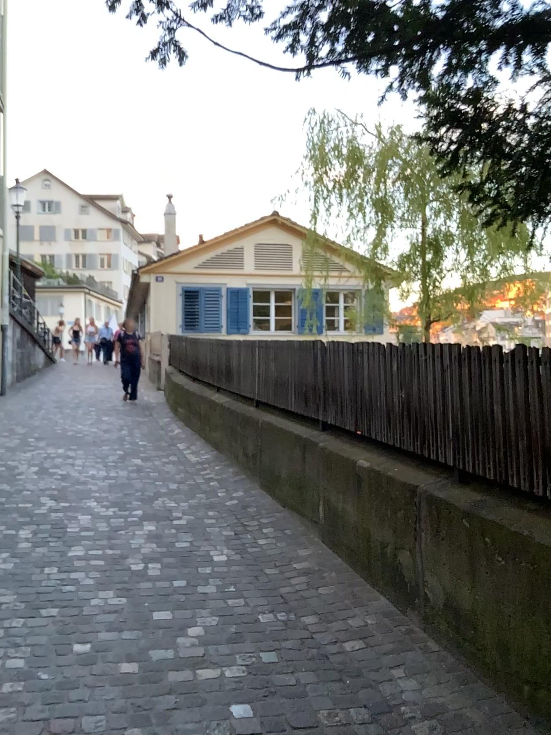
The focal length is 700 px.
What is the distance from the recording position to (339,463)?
451 cm

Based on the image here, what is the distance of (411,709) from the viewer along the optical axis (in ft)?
8.91

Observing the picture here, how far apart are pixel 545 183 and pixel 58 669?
8.67 ft

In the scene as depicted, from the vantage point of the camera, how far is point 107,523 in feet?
16.1

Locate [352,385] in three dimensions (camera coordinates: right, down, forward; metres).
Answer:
(0.49, 0.12, 4.49)

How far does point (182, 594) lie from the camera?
373 centimetres

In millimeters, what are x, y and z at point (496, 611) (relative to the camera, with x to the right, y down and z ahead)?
(870, 959, 2786)

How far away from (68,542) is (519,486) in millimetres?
2882

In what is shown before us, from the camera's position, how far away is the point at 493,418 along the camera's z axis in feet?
9.79

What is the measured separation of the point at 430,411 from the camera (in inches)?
139

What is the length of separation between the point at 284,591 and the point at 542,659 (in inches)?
63.0

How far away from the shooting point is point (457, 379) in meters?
3.27

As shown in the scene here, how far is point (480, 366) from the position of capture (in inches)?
121

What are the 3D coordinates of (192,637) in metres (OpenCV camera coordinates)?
(-0.38, 1.23, 3.25)

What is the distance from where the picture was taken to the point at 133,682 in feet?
9.28

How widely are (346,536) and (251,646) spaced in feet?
4.24

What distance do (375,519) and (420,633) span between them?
2.44 feet

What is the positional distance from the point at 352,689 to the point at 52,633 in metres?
1.37
